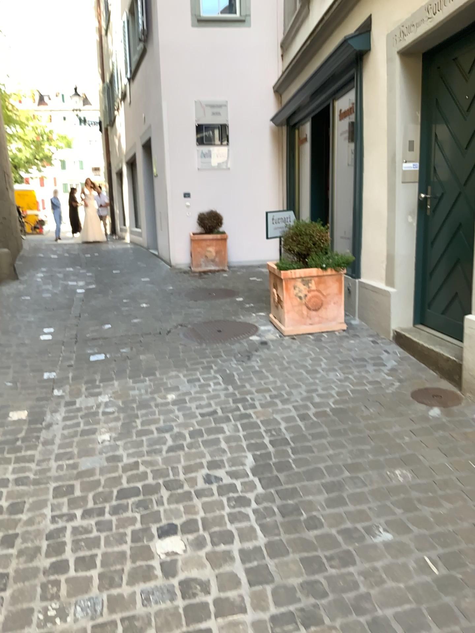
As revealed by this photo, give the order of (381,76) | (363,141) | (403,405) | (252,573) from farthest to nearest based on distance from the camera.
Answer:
(363,141) > (381,76) > (403,405) > (252,573)

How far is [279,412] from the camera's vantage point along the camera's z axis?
308 centimetres

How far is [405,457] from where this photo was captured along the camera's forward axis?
8.43ft

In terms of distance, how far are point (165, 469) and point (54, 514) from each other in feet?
1.75

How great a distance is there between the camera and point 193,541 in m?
2.08

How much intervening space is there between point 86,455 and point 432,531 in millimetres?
1675

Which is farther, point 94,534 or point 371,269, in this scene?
point 371,269

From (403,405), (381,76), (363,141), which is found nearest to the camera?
(403,405)

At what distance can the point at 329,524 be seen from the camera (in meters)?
2.14

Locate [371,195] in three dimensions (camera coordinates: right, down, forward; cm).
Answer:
(112, -101, 449)

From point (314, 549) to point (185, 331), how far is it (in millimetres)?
2991

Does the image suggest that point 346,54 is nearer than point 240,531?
No

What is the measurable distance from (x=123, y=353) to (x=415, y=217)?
8.22 feet

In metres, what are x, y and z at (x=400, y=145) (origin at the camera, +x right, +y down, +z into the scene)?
(1.21, -1.25, 3.95)

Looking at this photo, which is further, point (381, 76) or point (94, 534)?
point (381, 76)

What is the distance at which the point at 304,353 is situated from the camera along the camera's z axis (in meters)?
4.07

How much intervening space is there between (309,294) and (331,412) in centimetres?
154

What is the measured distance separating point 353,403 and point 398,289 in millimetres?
1324

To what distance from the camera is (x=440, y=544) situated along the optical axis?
6.59ft

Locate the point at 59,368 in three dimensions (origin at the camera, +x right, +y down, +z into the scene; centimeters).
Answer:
(-135, 40, 400)

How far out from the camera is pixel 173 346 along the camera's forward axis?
14.5 feet

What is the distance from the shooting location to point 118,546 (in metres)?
2.07

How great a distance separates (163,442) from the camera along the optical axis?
282cm
